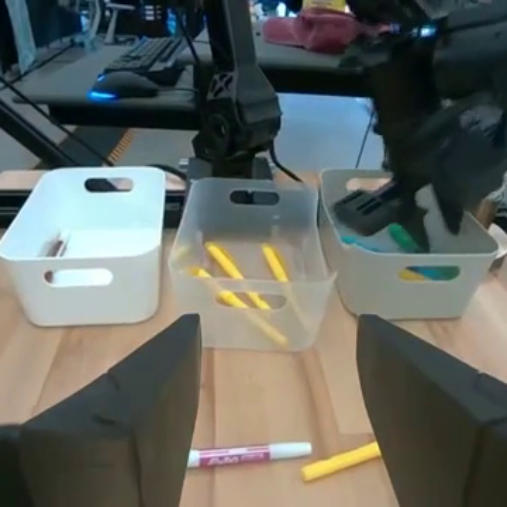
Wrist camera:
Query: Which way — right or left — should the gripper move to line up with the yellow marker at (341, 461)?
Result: right
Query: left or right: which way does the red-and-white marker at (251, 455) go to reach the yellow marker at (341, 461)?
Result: right
